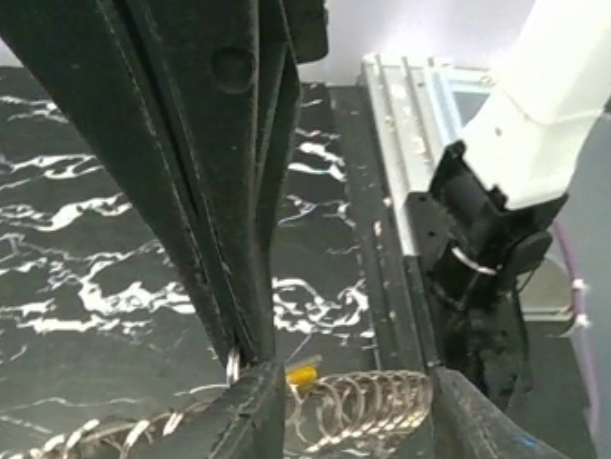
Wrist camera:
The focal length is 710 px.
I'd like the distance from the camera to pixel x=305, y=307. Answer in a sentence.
The camera is 0.553 m from pixel x=305, y=307.
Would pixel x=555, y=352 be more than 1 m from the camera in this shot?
No.
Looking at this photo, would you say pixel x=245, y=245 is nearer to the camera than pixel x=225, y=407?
No.
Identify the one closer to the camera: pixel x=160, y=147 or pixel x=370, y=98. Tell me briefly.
Pixel x=160, y=147, by the look of it.
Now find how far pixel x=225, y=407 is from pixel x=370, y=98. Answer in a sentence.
They're about 0.640 m apart.
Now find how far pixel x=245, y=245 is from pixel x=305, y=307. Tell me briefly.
Somewhere around 0.399 m.
